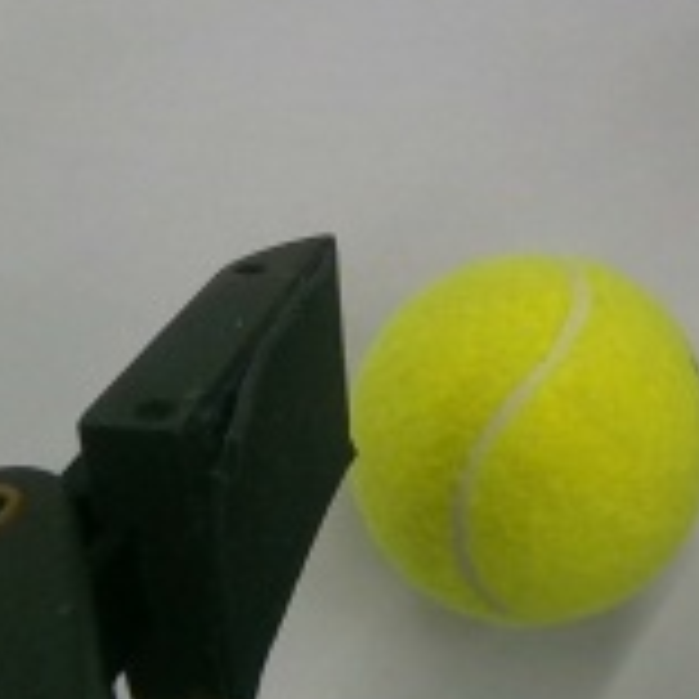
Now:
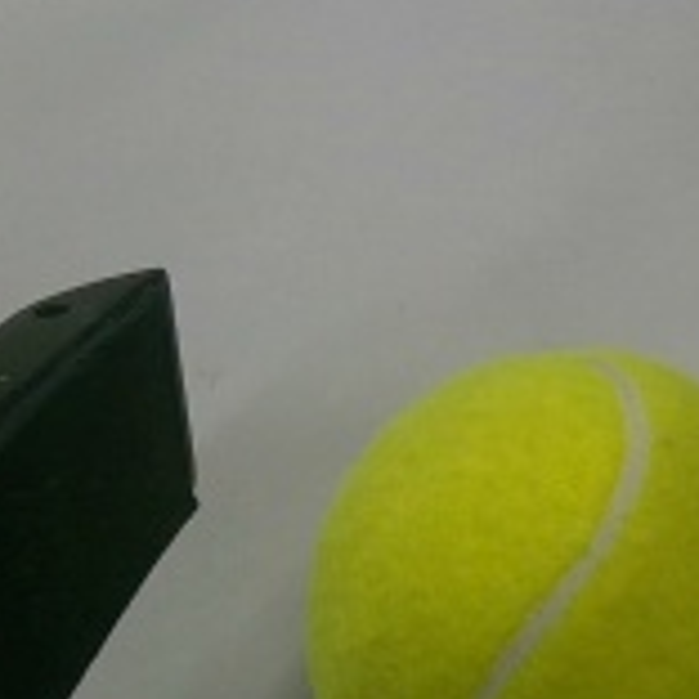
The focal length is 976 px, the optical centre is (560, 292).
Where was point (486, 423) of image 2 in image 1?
[479, 287]
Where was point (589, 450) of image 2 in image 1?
[548, 301]
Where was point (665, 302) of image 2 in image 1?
[599, 260]
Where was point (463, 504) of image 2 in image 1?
[466, 331]
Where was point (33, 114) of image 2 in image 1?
[113, 98]
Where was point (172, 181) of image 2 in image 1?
[222, 153]
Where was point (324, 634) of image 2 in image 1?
[367, 426]
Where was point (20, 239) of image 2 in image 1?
[107, 190]
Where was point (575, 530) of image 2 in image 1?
[539, 345]
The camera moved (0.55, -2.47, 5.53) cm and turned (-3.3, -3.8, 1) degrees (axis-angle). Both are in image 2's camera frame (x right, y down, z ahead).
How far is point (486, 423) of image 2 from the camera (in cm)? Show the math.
Match in image 1: (479, 287)
Lens distortion: small
With the camera's turn undone = (479, 287) rotated by (3.3, 3.8, -1) degrees = (543, 232)
Parallax in y = 232 - 423 = -191 px
Pixels from centre = 232 - 292 = -60 px
Depth = (focal length * move down - pixels from centre * move ahead) / parallax = (976 * (-2.47) - (-60) * 5.53) / (-191) = (-2410.72 - (-331.8)) / (-191) = -2078.92 / (-191) = 10.9 cm
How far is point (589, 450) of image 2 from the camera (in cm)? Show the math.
Match in image 1: (548, 301)
Lens distortion: small
With the camera's turn undone = (548, 301) rotated by (3.3, 3.8, -1) degrees = (612, 244)
Parallax in y = 244 - 450 = -206 px
Pixels from centre = 244 - 292 = -48 px
Depth = (focal length * move down - pixels from centre * move ahead) / parallax = (976 * (-2.47) - (-48) * 5.53) / (-206) = (-2410.72 - (-265.44)) / (-206) = -2145.28 / (-206) = 10.4 cm
